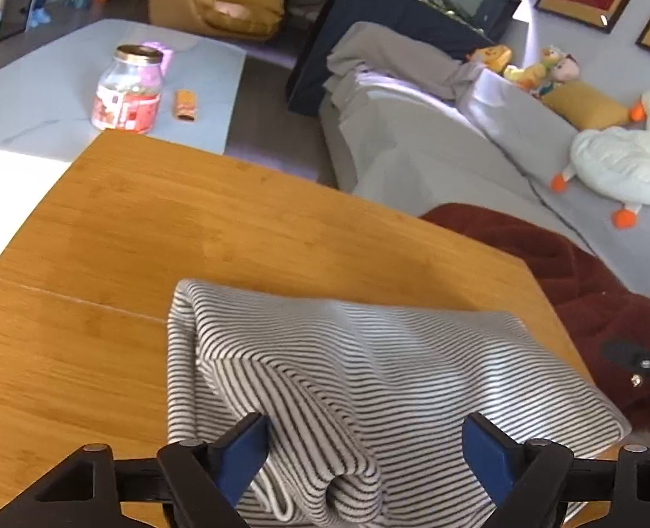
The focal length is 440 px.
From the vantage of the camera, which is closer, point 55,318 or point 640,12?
point 55,318

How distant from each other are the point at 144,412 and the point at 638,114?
175.8cm

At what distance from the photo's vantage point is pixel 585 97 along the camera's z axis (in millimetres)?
1464

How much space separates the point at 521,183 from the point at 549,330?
1.07 metres

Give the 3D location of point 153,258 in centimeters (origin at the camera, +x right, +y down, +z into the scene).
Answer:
(-13.0, -0.7, 31.6)

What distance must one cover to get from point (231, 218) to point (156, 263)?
0.10 meters

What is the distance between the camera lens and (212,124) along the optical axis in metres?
0.84

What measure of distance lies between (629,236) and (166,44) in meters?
1.54

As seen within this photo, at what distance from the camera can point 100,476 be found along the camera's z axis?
73 mm

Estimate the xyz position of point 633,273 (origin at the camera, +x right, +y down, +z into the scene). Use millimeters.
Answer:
(865, 4, 1015)

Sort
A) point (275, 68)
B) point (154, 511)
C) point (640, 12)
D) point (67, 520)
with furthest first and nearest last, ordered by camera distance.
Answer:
point (275, 68) → point (640, 12) → point (154, 511) → point (67, 520)

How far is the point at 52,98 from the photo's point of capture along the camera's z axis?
702 mm

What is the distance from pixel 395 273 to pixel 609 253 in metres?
1.02

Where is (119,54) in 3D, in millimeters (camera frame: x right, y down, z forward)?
(-343, -352, 608)

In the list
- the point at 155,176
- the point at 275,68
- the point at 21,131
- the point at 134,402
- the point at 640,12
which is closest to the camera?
the point at 134,402

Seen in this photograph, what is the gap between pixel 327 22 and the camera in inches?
84.23

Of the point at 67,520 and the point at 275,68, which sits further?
the point at 275,68

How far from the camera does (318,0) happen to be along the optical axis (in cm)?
425.0

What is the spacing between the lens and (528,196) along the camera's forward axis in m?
1.32

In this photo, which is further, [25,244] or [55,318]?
[25,244]

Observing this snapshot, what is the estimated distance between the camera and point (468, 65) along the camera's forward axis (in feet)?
6.94

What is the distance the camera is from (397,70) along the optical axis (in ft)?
6.79

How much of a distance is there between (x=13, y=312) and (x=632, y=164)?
1430 mm
